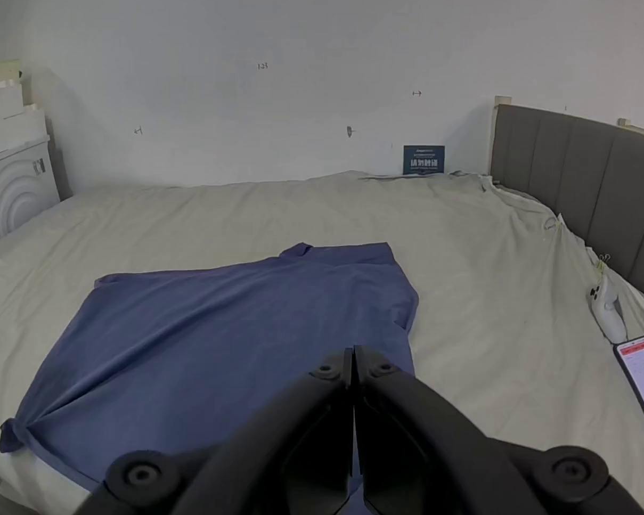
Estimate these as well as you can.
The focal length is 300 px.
Input: How far off is pixel (427, 171) from whoever took this picture? Use a full sentence.
Output: Pixel (427, 171) appears at a camera distance of 46.4 inches.
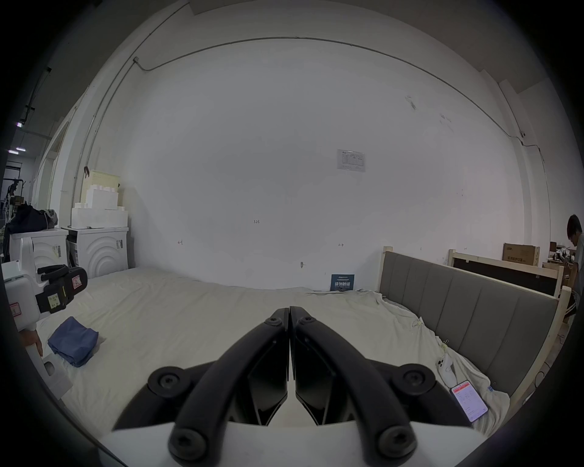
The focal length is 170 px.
Input: How far off is pixel (221, 106) from whoever took this picture? Use a full sentence.
Output: Pixel (221, 106) appears at a camera distance of 45.6 inches.
